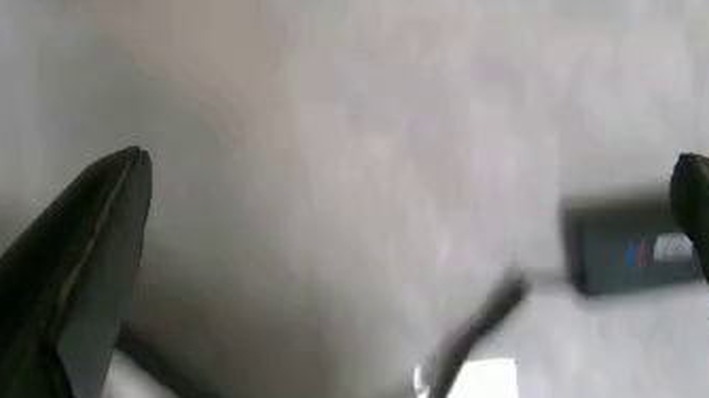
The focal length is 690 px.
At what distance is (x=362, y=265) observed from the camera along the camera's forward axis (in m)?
0.745

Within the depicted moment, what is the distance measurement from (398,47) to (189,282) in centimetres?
33.9

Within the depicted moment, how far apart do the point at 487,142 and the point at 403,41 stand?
0.144m

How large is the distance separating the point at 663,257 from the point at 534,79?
0.229 metres

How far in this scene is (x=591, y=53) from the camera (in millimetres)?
758

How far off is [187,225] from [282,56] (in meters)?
0.209

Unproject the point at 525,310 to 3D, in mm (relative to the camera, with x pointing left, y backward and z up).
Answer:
(-184, -743, -119)

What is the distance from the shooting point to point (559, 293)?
2.434ft

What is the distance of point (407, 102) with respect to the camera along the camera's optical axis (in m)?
0.751

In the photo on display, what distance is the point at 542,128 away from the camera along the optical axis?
2.456ft

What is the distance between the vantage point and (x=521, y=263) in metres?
0.745

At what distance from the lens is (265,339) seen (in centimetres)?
74.2

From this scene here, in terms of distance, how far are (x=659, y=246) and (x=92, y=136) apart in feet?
1.980

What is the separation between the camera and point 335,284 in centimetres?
74.4

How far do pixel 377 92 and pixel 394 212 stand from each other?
132 mm

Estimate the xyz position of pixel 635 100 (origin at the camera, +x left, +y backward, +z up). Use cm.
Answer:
(-30.9, -75.3, 10.8)

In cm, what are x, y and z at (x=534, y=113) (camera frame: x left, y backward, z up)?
(-19.5, -75.0, 9.3)

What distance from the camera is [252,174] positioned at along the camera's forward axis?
74.6 cm
